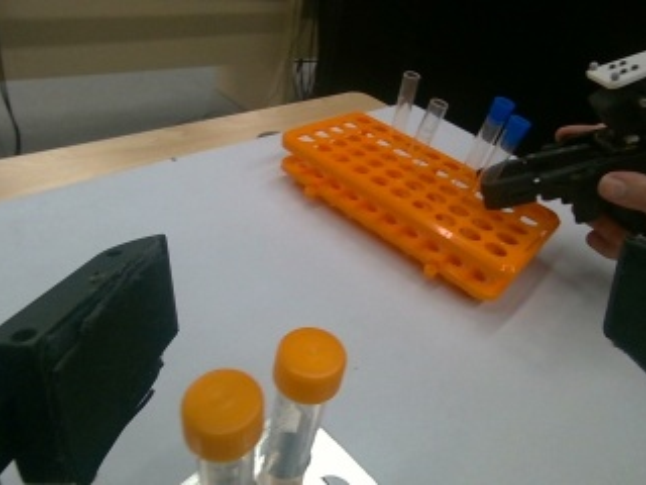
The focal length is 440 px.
What's the camera depth reading for the point at (x=118, y=120)? I need it in millimeters. Answer: 1886mm
Distance from camera: which is greater, the point at (x=87, y=156) or the point at (x=548, y=360)? Answer: the point at (x=87, y=156)
how far between the point at (x=548, y=360) and the point at (x=285, y=393)
I need it in millimeters. Answer: 257mm
Quick sanity check: the point at (x=319, y=338) more than 60mm out from the camera? (yes/no) Answer: yes
Work out how far the point at (x=208, y=352) is from the camera's viewpoint. I need it in millimeters. Answer: 275mm
Say the depth of the point at (x=469, y=126). I need it in millimeters. Answer: 1282mm
How far back from the lens is the point at (x=285, y=393)? I need it in millimeters. Answer: 125mm
